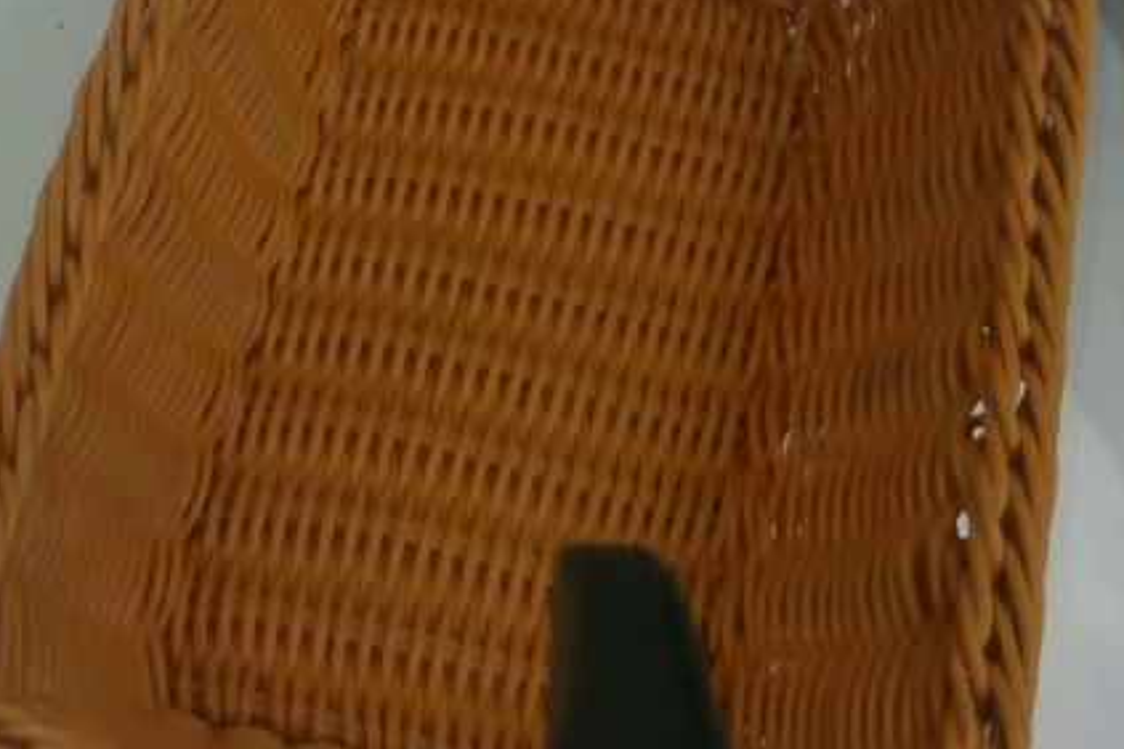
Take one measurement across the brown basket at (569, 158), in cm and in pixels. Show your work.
Physical size ≈ 22.2 cm
Edges: (33, 240), (1060, 327)
Apparent size = √((1060 - 33)² + (327 - 240)²) = 1031 px
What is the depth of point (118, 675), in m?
0.40
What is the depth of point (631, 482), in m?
0.44
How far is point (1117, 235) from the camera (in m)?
0.49
